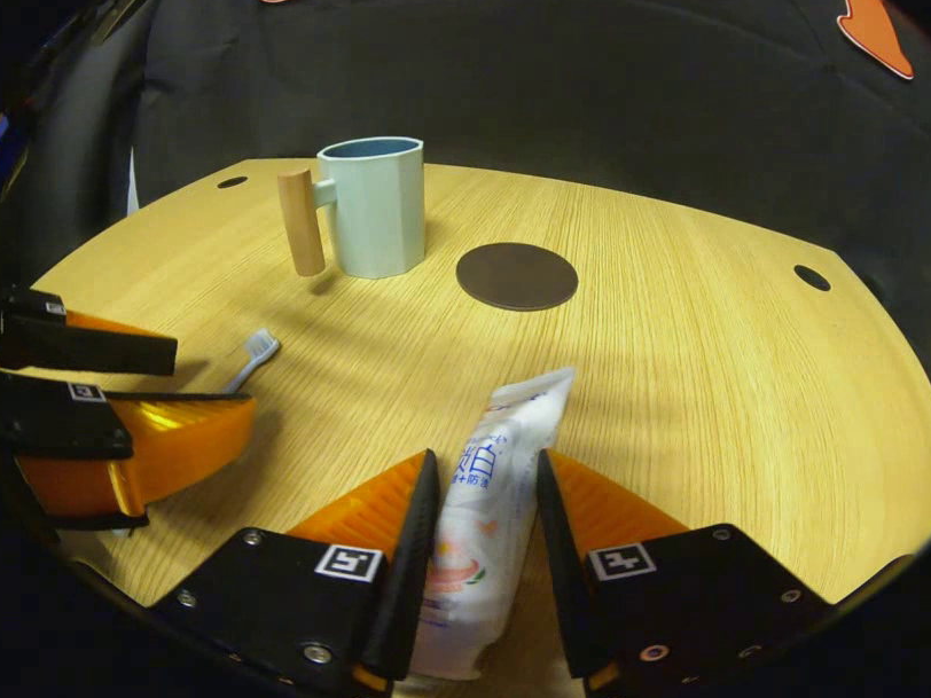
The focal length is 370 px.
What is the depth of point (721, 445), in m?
0.146
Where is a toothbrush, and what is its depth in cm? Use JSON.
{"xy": [257, 350], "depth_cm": 18.6}
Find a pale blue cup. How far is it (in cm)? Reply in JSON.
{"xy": [372, 205], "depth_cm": 21.6}
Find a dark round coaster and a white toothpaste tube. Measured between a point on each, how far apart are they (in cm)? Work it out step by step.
Dark round coaster: at (517, 276), depth ≈ 26.3 cm
White toothpaste tube: at (489, 508), depth ≈ 10.7 cm
Offset across the image ≈ 10.2 cm
Depth offset = 26.3 - 10.7 = 15.6 cm
Straight-line distance = sqrt(offset across the image^2 + depth offset^2) = sqrt(10.2^2 + 15.6^2) = 18.6 cm
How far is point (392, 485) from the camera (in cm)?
11.0
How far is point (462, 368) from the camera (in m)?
0.191
